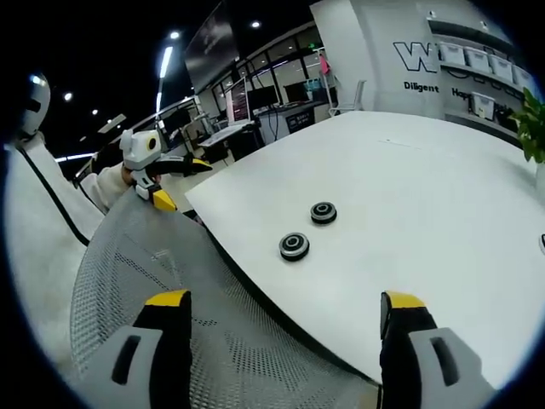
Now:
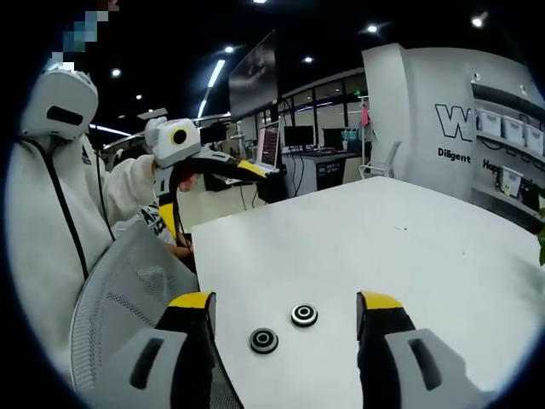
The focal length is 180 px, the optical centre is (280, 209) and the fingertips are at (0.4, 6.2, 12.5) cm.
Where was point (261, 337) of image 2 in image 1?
[291, 241]
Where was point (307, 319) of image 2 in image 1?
[327, 213]
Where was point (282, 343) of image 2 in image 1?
[311, 244]
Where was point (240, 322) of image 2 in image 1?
[262, 241]
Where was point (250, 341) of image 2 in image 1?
[280, 248]
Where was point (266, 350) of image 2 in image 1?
[298, 254]
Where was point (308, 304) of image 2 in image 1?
[324, 202]
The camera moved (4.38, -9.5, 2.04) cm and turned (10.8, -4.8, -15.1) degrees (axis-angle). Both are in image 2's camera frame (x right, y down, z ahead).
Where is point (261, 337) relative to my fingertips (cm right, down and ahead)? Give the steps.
Same point in image 1: (291, 241)
Lens distortion: too large to triangulate
Depth: about 22.0 cm
Right of the camera: about -2.8 cm
Down from the camera: about 19.3 cm
From the fingertips = (right, down, depth) - fingertips = (-2.8, 19.3, 22.0) - (0.4, 6.2, 12.5) = (-3.2, 13.1, 9.5) cm
Would the fingertips close on that exact spot? no
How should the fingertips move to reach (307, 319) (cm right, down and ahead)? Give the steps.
Same point in image 1: (327, 213)
Lens distortion: too large to triangulate
Depth: about 24.7 cm
Right of the camera: about 4.4 cm
Down from the camera: about 17.5 cm
From the fingertips = (right, down, depth) - fingertips = (4.4, 17.5, 24.7) - (0.4, 6.2, 12.5) = (4.0, 11.3, 12.2) cm
Would the fingertips close on that exact spot? no
